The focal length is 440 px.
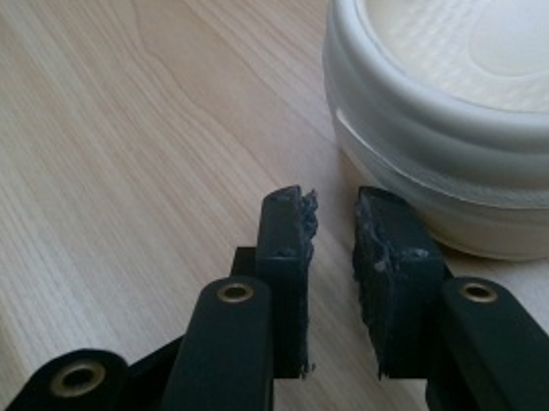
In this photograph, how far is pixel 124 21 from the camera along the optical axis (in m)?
0.167

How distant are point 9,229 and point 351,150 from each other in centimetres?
11.6

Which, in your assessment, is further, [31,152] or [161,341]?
[31,152]

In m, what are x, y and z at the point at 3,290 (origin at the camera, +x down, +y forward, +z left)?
(0.026, 0.138, 0.083)

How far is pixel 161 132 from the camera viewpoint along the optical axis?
0.146 metres

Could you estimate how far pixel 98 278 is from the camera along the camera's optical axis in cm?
13.2

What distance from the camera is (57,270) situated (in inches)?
5.36

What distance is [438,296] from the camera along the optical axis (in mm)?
70

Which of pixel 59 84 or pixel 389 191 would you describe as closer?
pixel 389 191

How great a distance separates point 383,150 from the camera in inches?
3.32

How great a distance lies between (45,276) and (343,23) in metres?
0.114

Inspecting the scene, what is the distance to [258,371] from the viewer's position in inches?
2.17

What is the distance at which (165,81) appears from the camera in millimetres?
153

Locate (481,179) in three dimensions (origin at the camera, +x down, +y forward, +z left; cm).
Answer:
(-0.5, 8.8, -4.2)

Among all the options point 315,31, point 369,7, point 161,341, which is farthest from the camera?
point 315,31

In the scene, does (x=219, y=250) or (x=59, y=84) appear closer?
(x=219, y=250)

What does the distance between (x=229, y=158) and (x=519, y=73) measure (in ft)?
0.271

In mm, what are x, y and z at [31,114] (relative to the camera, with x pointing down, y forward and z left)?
(-33, 160, 87)

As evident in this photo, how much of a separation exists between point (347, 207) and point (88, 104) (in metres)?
0.099

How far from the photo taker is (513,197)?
8.8cm

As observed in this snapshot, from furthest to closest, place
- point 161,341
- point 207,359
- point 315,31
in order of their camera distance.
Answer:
1. point 315,31
2. point 161,341
3. point 207,359

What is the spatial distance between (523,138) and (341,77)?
0.114 ft

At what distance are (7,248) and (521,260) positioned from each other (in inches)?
5.93
